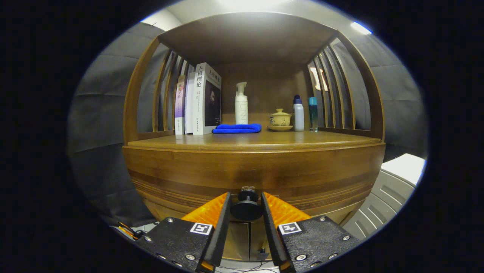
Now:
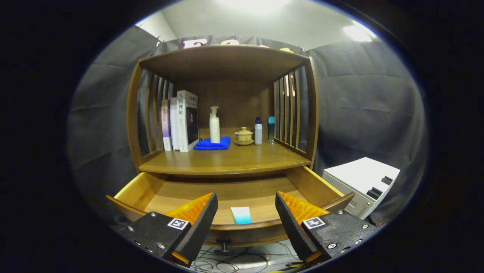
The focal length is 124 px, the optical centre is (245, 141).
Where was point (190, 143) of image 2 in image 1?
[207, 125]
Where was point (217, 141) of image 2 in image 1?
[245, 125]
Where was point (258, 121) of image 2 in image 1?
[298, 100]
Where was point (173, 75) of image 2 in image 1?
[194, 54]
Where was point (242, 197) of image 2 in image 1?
hidden
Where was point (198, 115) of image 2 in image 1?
[222, 98]
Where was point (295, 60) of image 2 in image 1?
[325, 31]
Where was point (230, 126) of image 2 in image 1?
[261, 111]
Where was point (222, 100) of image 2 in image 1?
[250, 82]
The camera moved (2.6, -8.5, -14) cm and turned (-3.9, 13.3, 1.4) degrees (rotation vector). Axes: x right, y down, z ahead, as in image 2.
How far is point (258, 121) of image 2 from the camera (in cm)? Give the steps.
In image 1: (298, 100)
Lens distortion: too large to triangulate
Depth by eye ≈ 53.1 cm
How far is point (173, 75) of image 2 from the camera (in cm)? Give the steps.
In image 1: (194, 54)
Lens distortion: too large to triangulate
Depth by eye ≈ 39.3 cm
